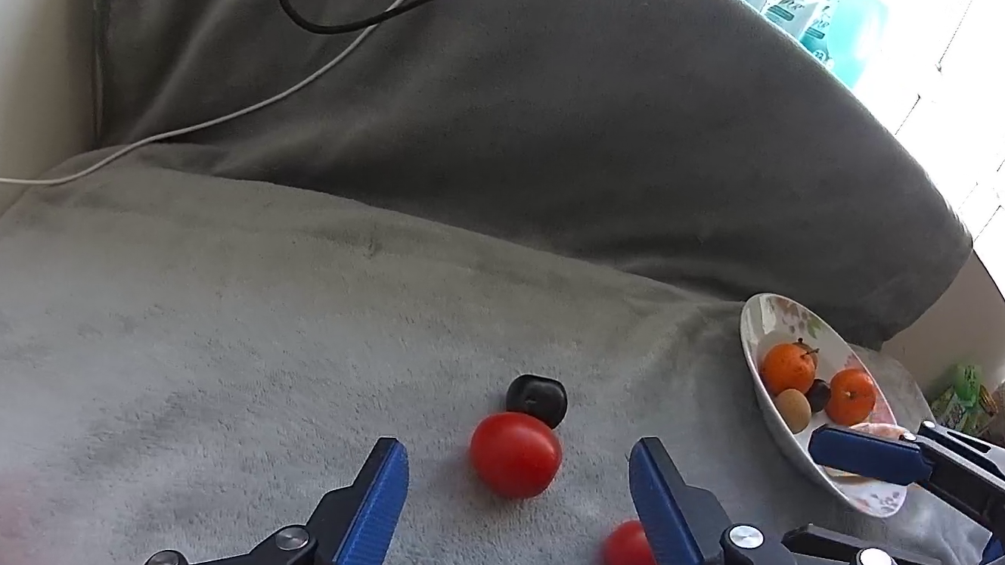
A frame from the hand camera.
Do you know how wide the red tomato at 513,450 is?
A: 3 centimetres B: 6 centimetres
A
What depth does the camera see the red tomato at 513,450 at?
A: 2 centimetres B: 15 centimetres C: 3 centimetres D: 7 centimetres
B
